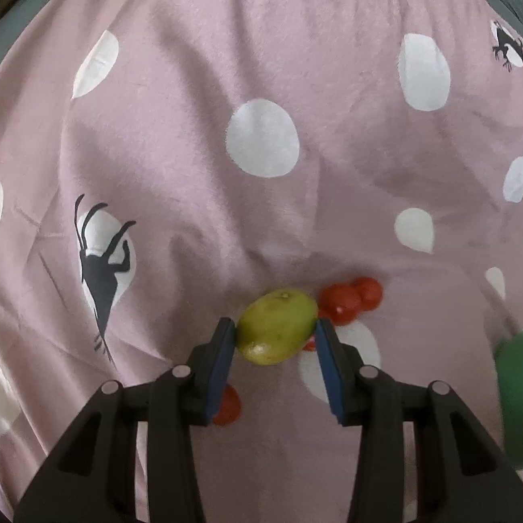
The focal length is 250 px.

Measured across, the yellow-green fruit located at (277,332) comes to 46 millimeters.
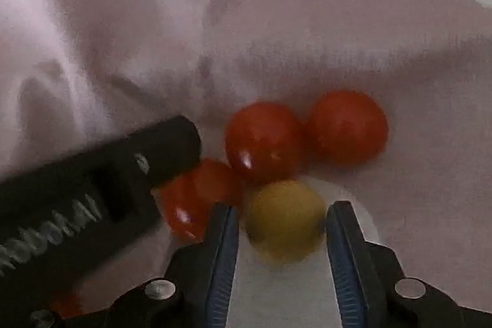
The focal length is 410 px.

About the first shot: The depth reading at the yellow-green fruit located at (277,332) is 112 millimeters.
